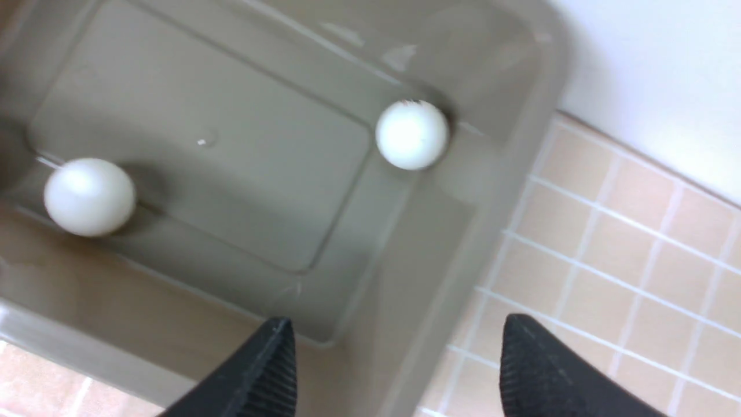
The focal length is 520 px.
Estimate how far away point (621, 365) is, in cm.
33.5
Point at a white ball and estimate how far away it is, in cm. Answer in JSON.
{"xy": [88, 191], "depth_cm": 26.1}
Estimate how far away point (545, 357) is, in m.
0.093
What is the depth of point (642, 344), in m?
0.338
